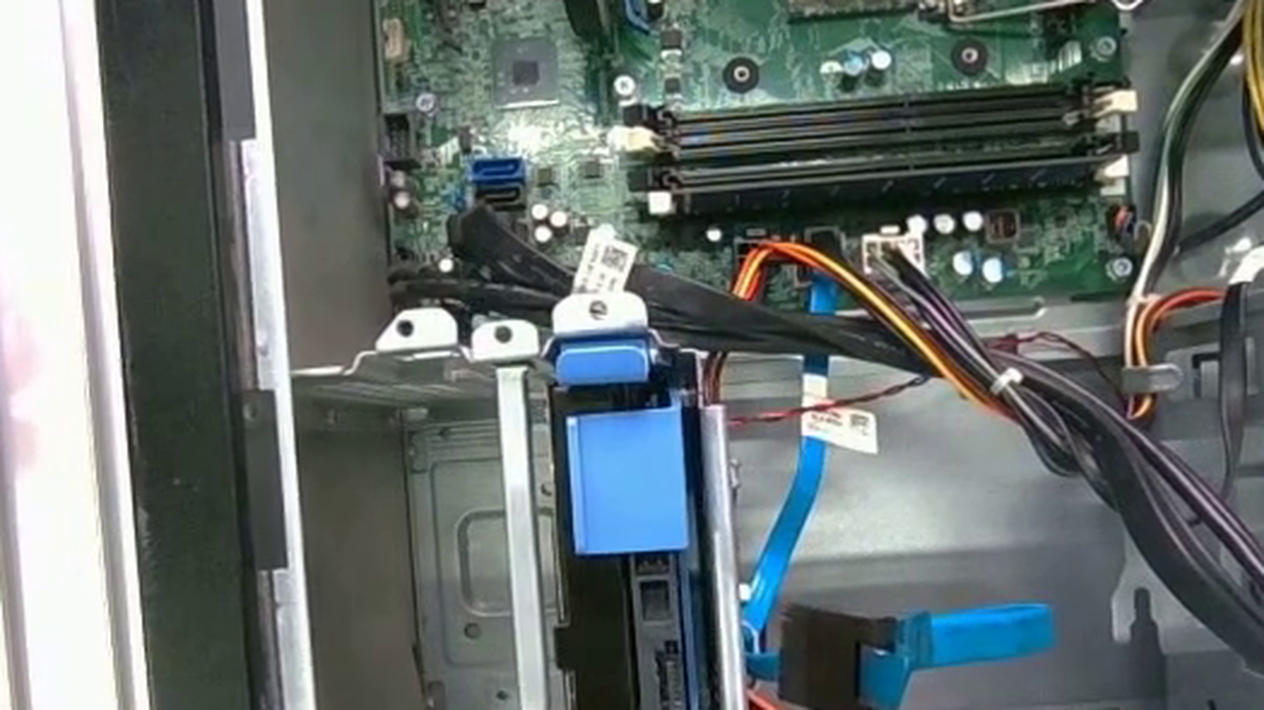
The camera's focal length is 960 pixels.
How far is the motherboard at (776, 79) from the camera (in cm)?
31.6
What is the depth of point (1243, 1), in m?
0.298
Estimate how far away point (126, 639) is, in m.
0.344
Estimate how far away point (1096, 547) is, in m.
0.329
